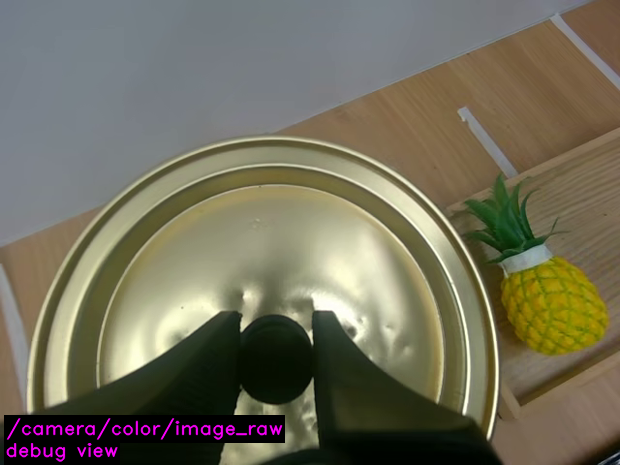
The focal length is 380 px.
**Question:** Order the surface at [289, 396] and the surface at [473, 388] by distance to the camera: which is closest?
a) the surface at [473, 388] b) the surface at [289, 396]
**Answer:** b) the surface at [289, 396]

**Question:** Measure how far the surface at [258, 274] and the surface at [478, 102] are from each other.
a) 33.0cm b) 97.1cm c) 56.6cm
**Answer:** a) 33.0cm

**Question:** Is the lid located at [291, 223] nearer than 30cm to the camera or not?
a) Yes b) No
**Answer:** a) Yes

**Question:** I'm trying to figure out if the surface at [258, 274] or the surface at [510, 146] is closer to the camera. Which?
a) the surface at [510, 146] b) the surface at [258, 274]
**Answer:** b) the surface at [258, 274]

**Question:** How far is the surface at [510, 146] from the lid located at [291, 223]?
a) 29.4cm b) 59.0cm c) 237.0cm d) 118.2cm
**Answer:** a) 29.4cm

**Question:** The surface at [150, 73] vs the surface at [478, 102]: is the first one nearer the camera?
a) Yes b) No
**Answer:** a) Yes

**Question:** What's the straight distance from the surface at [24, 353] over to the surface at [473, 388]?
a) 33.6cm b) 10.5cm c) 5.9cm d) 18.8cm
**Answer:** a) 33.6cm

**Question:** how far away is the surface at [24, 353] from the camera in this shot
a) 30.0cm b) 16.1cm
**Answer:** a) 30.0cm

